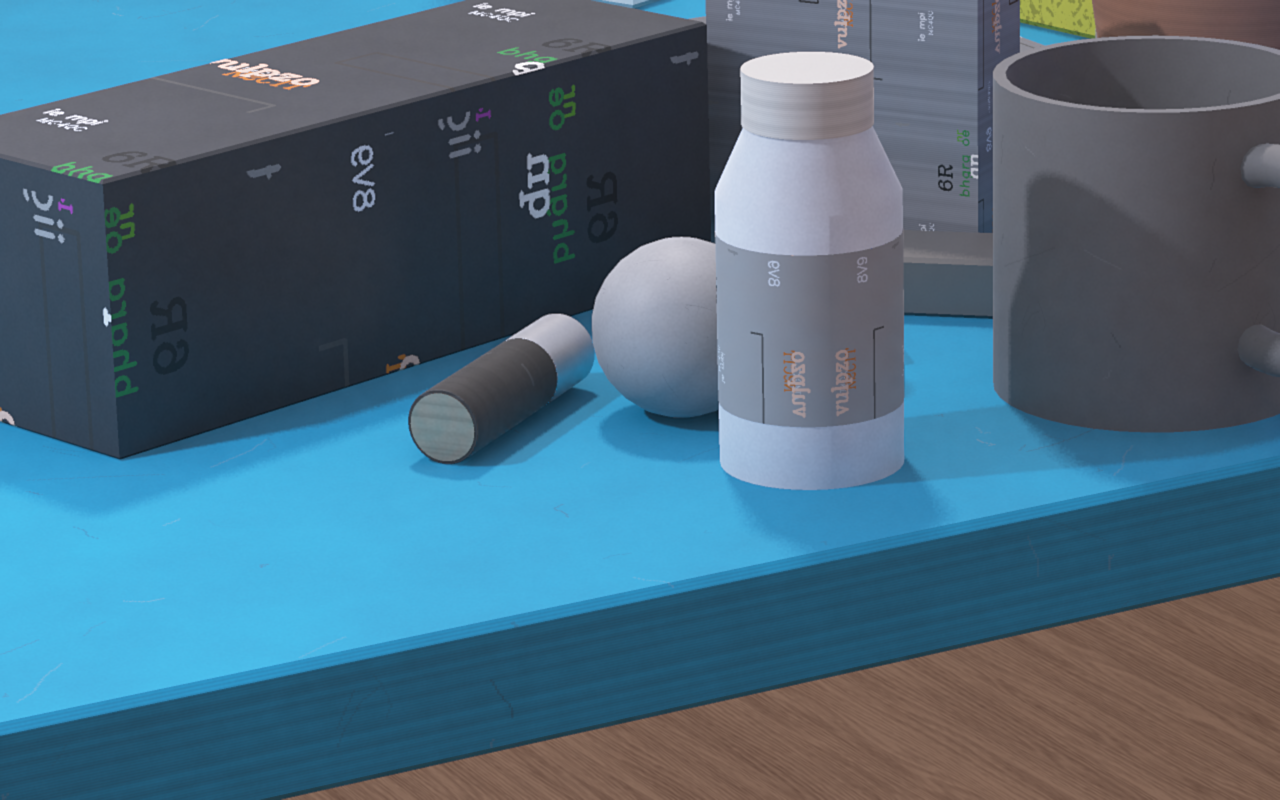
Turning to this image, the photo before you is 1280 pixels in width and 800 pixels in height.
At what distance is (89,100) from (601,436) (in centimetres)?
15.7

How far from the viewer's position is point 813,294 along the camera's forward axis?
103.8cm

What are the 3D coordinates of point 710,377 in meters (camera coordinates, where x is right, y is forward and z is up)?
(0.017, 1.085, 0.005)

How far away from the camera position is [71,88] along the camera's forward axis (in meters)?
1.43

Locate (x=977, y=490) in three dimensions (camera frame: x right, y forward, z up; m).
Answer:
(0.077, 1.049, -0.021)

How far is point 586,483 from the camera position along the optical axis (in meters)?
1.06

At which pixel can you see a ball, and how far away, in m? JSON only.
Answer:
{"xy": [661, 327], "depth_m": 1.081}

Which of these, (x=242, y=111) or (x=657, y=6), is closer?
(x=242, y=111)

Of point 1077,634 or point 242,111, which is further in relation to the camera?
point 1077,634

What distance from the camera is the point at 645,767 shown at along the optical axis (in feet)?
9.22

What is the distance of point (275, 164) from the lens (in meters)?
1.10

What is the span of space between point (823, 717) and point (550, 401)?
1.79 meters

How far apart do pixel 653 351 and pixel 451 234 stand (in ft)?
0.29

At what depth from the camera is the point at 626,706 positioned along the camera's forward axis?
3.268 feet

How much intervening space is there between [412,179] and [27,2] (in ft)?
1.47

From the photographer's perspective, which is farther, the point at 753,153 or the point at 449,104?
the point at 449,104

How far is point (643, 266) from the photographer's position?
108.8 centimetres

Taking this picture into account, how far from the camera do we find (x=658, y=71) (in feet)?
3.91
